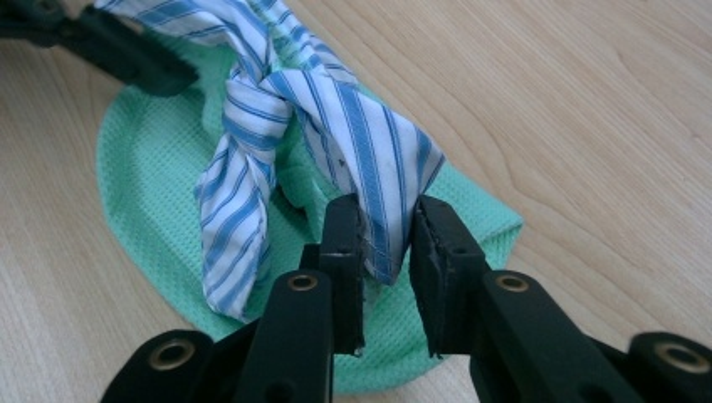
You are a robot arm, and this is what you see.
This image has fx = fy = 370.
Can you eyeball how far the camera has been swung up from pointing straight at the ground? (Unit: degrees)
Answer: 22
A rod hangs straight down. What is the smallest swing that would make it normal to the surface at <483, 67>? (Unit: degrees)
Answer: 0
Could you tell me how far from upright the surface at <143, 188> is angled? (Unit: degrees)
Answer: 88
